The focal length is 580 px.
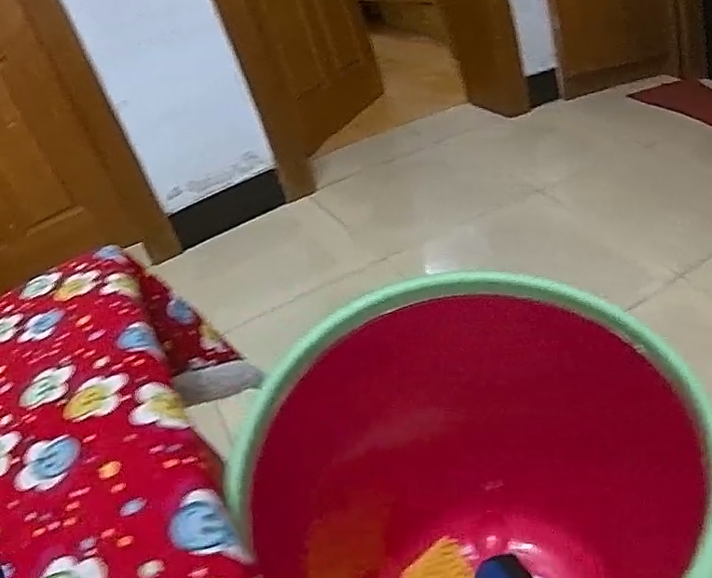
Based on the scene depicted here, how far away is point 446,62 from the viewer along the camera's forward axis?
2676mm

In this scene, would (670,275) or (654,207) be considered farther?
(654,207)

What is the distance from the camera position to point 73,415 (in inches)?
11.14

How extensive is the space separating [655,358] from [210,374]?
418 millimetres

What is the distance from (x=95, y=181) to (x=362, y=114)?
111.9 centimetres

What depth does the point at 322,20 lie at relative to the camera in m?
2.024

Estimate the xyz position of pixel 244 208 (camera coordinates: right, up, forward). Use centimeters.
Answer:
(-32.4, 24.6, 167.9)

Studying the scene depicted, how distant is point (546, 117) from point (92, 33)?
58.33 inches

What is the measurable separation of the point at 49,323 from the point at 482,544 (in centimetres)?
39.0

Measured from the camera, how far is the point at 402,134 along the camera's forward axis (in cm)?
201.1

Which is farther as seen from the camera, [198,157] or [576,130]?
[576,130]

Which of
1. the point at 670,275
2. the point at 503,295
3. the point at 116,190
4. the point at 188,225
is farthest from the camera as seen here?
the point at 188,225

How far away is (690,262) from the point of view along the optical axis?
3.795 feet

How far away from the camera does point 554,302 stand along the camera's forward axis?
309mm

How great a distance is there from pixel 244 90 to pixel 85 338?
4.328 ft

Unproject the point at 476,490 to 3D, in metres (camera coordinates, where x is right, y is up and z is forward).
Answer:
(0.099, -0.152, 0.422)

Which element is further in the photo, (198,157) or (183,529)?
(198,157)

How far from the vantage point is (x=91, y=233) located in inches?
66.53

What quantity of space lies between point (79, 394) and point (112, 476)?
77 millimetres

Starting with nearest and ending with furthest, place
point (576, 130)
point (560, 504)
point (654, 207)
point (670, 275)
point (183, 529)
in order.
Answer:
point (183, 529) < point (560, 504) < point (670, 275) < point (654, 207) < point (576, 130)

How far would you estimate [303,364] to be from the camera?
1.025 ft

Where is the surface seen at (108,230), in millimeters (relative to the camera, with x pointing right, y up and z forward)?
(-772, 208, 1696)

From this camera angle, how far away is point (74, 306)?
1.290 feet
